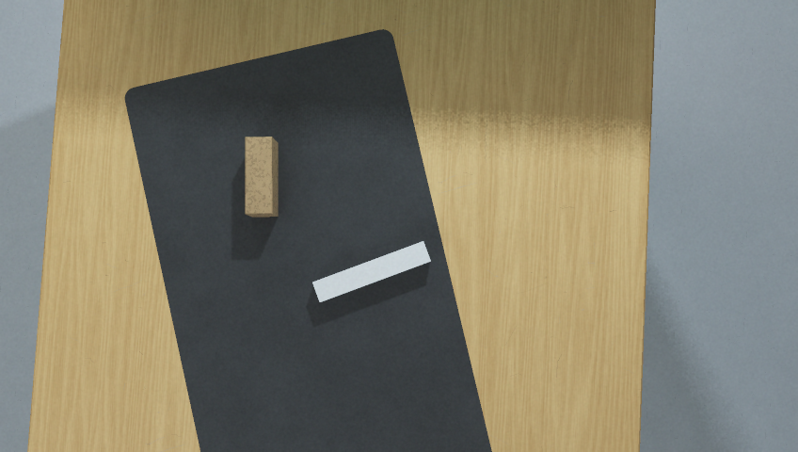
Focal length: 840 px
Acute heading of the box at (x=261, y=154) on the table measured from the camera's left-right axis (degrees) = 89
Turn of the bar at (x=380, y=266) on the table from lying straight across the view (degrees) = 20
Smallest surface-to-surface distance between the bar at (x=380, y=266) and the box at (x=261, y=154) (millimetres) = 79
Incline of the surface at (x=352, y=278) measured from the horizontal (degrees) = 0
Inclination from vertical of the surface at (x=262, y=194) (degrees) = 90
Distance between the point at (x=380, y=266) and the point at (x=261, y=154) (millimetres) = 167
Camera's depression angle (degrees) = 86
